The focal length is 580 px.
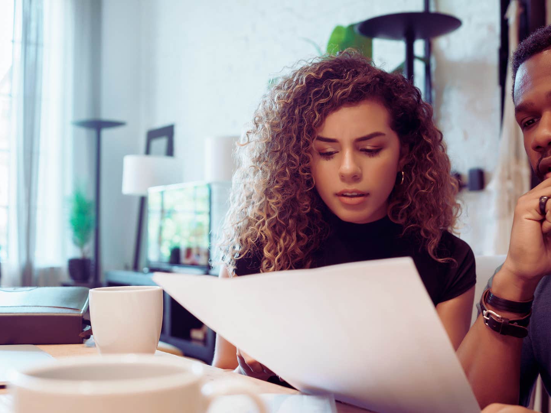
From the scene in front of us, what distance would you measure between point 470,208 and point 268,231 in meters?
1.69

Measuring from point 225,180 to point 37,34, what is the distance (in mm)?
2481

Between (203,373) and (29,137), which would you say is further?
(29,137)

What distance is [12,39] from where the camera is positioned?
4.65 meters

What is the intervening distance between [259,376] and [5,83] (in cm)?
444

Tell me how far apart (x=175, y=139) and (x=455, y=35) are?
274cm

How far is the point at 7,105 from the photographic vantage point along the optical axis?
4632mm

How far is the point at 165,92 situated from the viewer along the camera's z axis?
16.3 feet

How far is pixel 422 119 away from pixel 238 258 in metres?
0.50

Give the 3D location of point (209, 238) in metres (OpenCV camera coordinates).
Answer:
(-0.41, 0.20, 3.68)

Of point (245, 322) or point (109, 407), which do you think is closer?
point (109, 407)

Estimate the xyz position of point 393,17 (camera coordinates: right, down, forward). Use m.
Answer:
(0.46, -0.74, 2.24)

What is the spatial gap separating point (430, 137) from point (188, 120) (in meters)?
3.58

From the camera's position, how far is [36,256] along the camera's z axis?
465cm

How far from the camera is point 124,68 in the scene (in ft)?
17.2

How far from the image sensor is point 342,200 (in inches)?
42.5

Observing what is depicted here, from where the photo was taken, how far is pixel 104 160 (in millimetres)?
5069

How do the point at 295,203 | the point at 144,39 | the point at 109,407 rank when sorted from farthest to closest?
the point at 144,39 > the point at 295,203 > the point at 109,407

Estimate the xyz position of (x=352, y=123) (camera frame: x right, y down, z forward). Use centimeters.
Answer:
(15, -16, 110)

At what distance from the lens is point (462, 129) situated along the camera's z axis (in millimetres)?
2587

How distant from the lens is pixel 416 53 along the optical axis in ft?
9.25

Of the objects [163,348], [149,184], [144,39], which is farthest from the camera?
[144,39]
